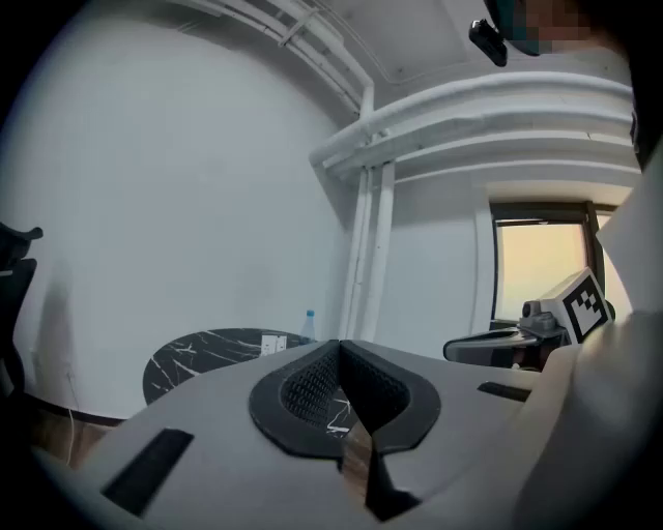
the point at (286, 256) depth from viewpoint = 39.8 inches
the point at (296, 136) depth from viewpoint = 39.6 inches
the point at (439, 232) depth from viewpoint = 34.7 inches
the point at (336, 221) depth from viewpoint = 52.5 inches
